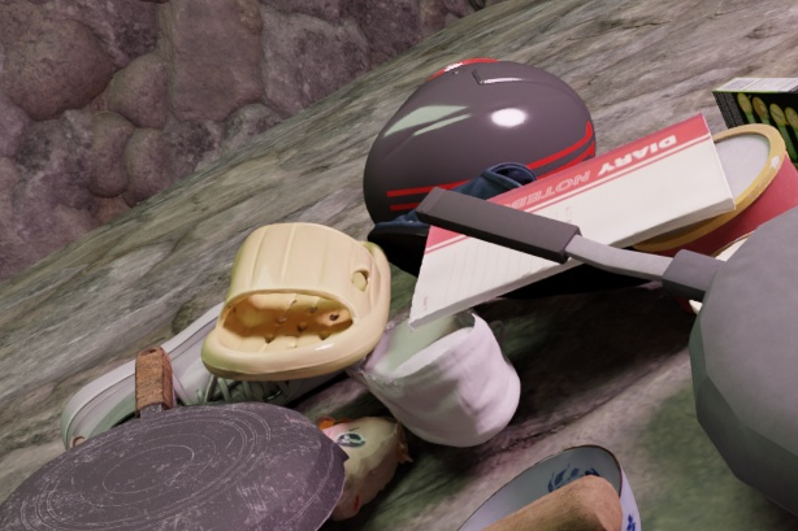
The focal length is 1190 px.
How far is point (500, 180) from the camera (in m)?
0.87
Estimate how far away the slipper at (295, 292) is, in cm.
83.4
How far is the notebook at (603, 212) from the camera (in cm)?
77.0
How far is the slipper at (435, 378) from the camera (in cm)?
78.5
